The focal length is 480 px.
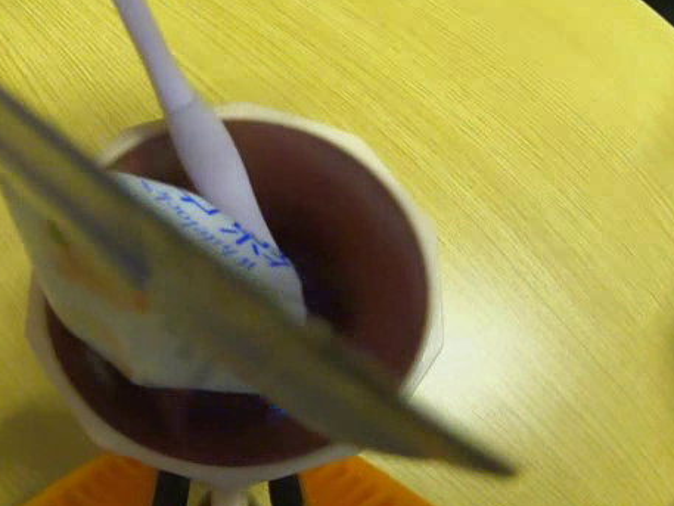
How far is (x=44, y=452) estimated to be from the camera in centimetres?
16.3

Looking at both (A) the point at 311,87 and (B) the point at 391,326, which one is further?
(A) the point at 311,87

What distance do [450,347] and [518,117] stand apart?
0.491 ft

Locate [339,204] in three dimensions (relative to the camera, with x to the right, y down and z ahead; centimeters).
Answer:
(0.1, -1.3, 11.5)

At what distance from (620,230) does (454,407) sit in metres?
0.153

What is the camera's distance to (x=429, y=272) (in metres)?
0.102

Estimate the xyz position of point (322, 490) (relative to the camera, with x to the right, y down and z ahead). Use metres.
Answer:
(0.000, 0.066, 0.103)

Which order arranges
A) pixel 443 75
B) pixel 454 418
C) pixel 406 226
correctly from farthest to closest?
1. pixel 443 75
2. pixel 454 418
3. pixel 406 226

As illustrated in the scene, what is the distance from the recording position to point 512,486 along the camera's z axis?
0.664 feet

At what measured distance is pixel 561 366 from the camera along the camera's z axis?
219 millimetres

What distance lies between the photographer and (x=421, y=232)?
0.333ft

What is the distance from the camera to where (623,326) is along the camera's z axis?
234mm

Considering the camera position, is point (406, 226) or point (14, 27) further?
point (14, 27)

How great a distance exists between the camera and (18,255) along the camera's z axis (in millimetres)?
180

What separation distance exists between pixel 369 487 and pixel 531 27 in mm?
318

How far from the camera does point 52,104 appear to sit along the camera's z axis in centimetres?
20.1

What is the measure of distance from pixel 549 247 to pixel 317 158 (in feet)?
0.568

